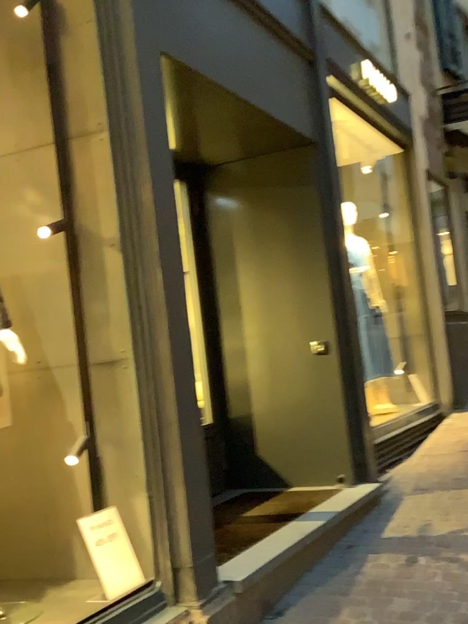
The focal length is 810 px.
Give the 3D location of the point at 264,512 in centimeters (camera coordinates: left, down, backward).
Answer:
(-16, 108, -433)

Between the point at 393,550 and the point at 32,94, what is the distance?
8.79 ft

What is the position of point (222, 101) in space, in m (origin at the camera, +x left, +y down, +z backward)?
(0.06, -1.09, -4.17)

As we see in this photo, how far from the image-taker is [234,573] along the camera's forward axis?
3.47 m

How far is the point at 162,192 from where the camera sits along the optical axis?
318cm

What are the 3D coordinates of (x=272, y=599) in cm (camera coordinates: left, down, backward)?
(-16, 124, -348)

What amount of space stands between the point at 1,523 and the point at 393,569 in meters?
1.73

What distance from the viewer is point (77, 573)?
10.5 feet

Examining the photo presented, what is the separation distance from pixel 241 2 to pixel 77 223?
1.79 m

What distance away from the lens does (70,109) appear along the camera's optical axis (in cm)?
327

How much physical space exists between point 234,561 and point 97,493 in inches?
30.3

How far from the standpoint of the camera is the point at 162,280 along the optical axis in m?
3.13

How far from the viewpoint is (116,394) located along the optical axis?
3161 millimetres

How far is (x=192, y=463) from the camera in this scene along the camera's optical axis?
125 inches

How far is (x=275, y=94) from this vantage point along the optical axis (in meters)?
4.61

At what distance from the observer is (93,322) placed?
320cm
